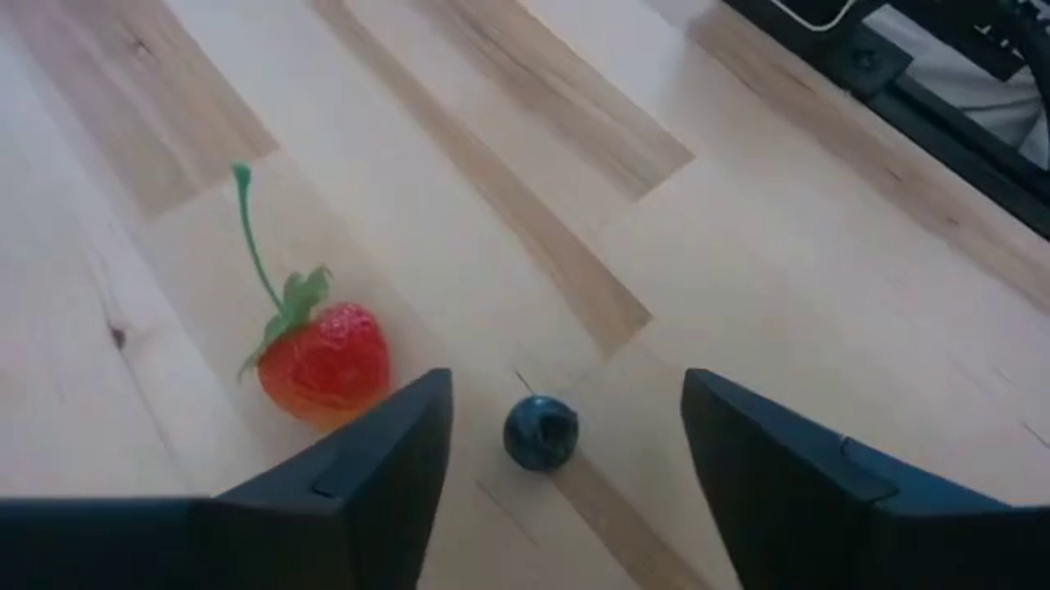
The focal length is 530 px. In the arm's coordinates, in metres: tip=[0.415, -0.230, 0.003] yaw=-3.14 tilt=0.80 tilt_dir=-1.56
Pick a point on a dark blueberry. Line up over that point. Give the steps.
Dark blueberry: pixel (538, 433)
Where the gripper would land: (574, 403)
Gap right in the image ≈ -0.008 m
Gap up in the image ≈ -0.009 m
Image right, in the arm's axes = (cos(yaw), sin(yaw)) = (cos(-3.14), sin(-3.14)) = (-1.000, -0.002)
Image up, in the arm's axes = (-sin(yaw), cos(yaw)) = (0.002, -1.000)
Move = gap right × image right + gap up × image up = -0.008 × (-1.000, -0.002) + (-0.009) × (0.002, -1.000) = (0.008, 0.009) m
Target = tip + move = (0.415, -0.230) + (0.008, 0.009) = (0.423, -0.221) m
Length of the move = √(0.008² + 0.009²) = 0.012 m
Lined up already (within 0.02 m)? 0.012 < 0.02, so yes
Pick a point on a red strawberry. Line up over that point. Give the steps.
Red strawberry: pixel (322, 359)
Where the gripper would land: (574, 403)
Gap right in the image ≈ -0.050 m
Gap up in the image ≈ 0.004 m
Image right, in the arm's axes = (cos(yaw), sin(yaw)) = (cos(-3.14), sin(-3.14)) = (-1.000, -0.002)
Image up, in the arm's axes = (-sin(yaw), cos(yaw)) = (0.002, -1.000)
Move = gap right × image right + gap up × image up = -0.050 × (-1.000, -0.002) + 0.004 × (0.002, -1.000) = (0.050, -0.004) m
Target = tip + move = (0.415, -0.230) + (0.050, -0.004) = (0.465, -0.234) m
Length of the move = √(0.050² + (-0.004)²) = 0.050 m
Lined up already (within 0.02 m)? 0.050 ≥ 0.02, so no
